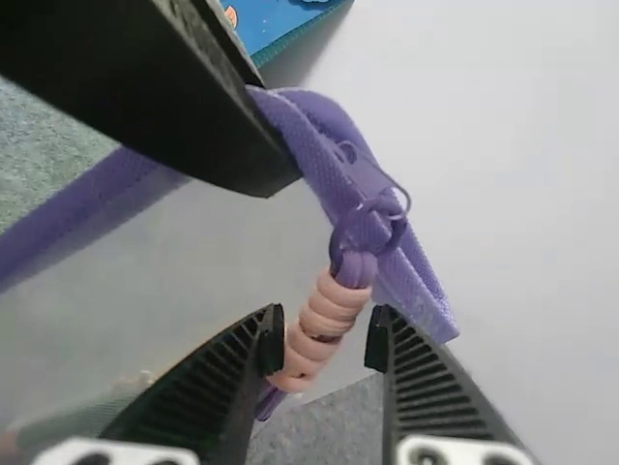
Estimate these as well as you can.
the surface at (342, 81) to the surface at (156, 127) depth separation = 51 cm
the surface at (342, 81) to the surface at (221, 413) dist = 56 cm
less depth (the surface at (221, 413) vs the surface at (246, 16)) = the surface at (221, 413)
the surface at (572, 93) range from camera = 43 cm
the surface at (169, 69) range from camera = 7 cm
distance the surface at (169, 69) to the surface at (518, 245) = 48 cm
